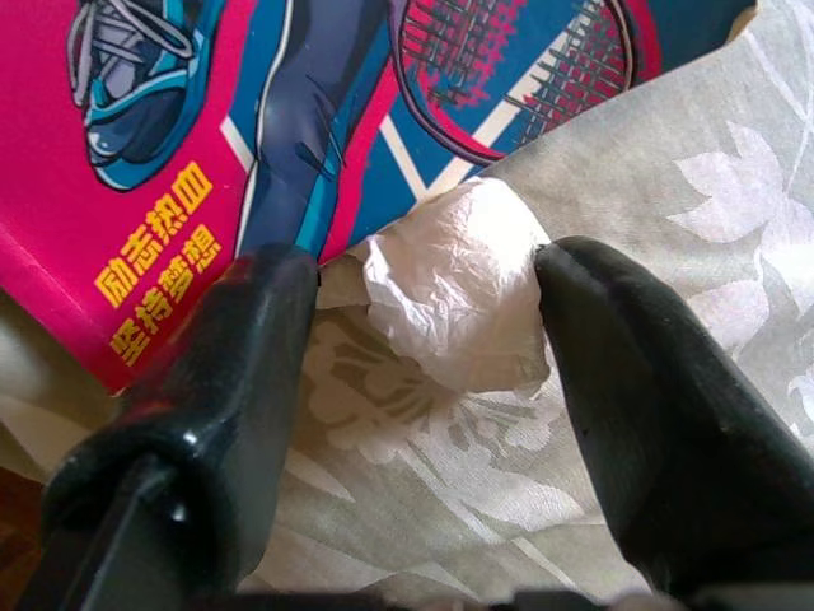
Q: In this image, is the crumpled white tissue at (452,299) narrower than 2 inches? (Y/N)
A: Y
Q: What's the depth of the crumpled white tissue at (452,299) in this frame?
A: around 0.096 metres
